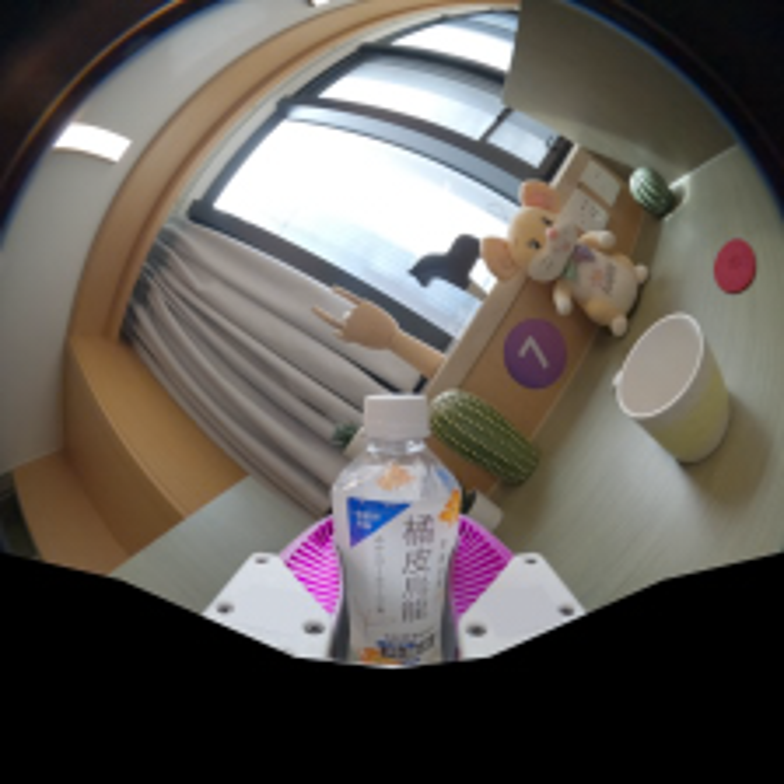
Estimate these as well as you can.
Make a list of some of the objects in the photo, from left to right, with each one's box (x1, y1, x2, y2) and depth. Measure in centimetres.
gray curtain: [122, 217, 420, 514]; 84.5 cm
wooden hand model: [312, 287, 444, 378]; 59.3 cm
black bird figurine: [410, 234, 480, 290]; 52.7 cm
green cactus: [430, 388, 539, 483]; 41.3 cm
plush mouse toy: [480, 182, 648, 336]; 36.6 cm

